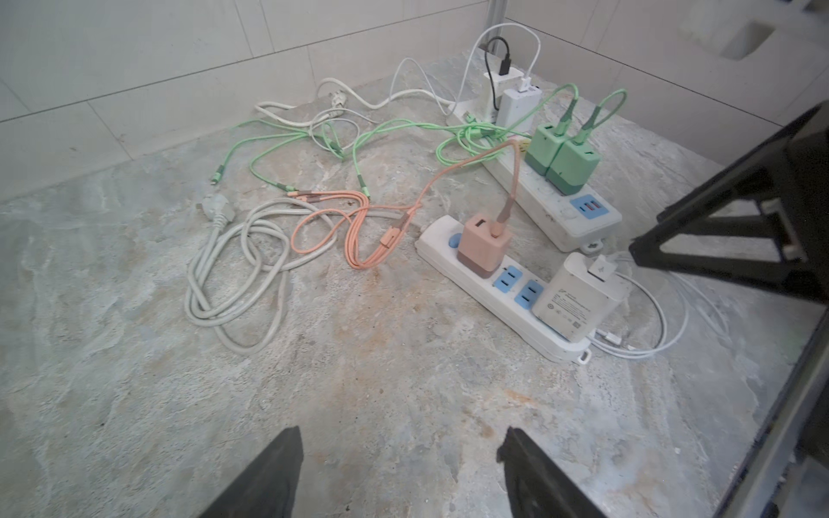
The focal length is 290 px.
The power strip near x=507, y=294 sideways from the fingers: how far, in cm? Round it. Answer: 10 right
Looking down the gripper's axis, how far ahead of the tips is the power strip near x=507, y=294, in cm? Round it. Leave out the unit. Answer: 18
